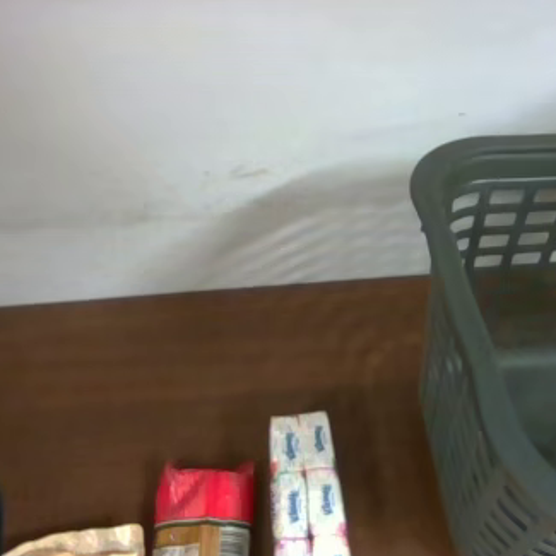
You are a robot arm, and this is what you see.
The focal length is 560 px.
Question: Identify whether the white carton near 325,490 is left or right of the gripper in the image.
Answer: right

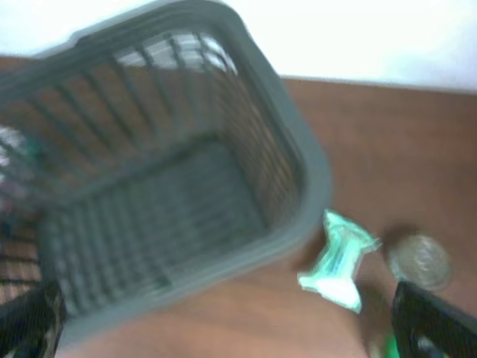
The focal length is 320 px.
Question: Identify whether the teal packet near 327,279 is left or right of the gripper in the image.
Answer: right

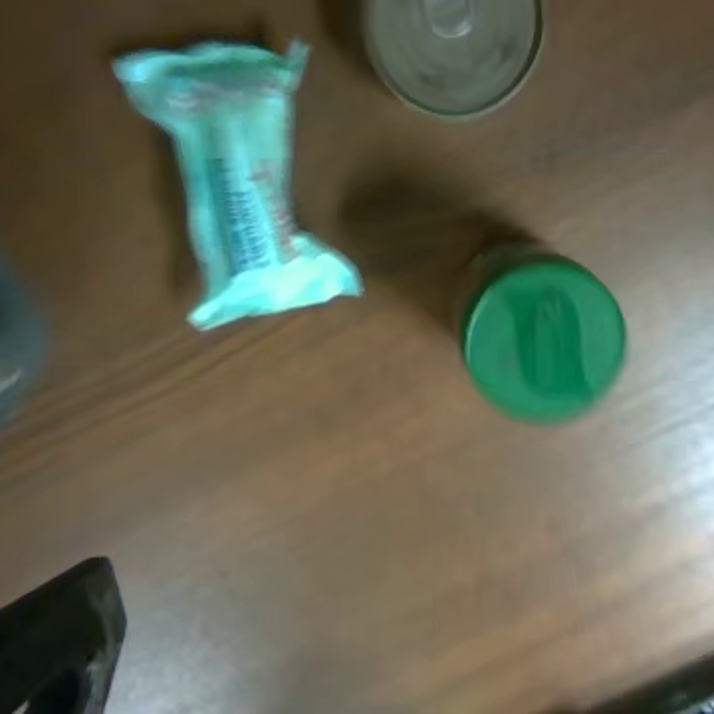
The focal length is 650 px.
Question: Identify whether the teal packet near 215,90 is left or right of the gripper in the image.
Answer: left

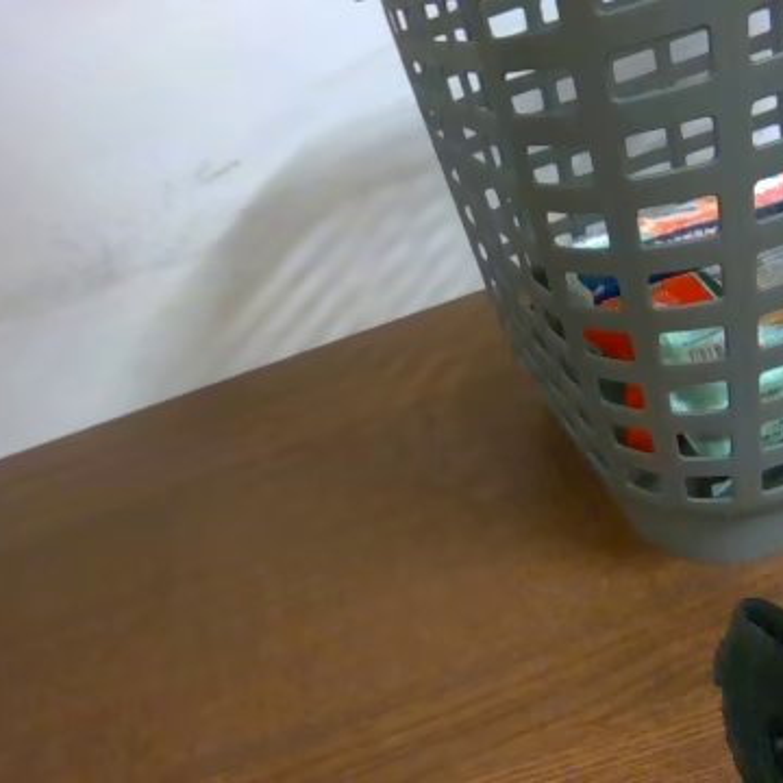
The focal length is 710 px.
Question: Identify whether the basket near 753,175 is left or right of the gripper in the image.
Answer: right

